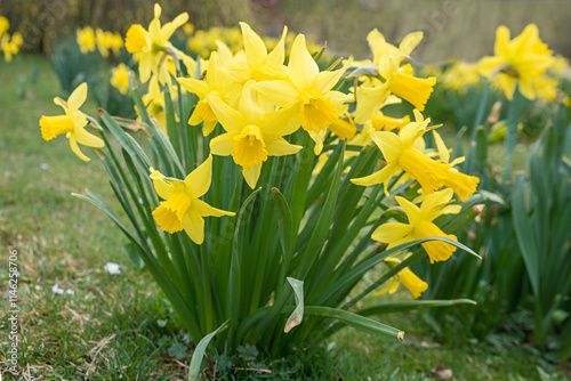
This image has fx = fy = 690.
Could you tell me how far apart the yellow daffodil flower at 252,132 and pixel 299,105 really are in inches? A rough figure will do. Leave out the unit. 2
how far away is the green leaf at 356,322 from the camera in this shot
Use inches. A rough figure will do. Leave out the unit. 26
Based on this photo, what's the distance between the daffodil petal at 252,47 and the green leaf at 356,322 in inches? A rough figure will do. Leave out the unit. 11
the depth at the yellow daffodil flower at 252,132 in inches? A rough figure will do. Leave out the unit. 23
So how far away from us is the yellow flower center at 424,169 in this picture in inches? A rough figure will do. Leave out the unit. 25
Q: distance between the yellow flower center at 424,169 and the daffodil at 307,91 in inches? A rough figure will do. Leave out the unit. 5
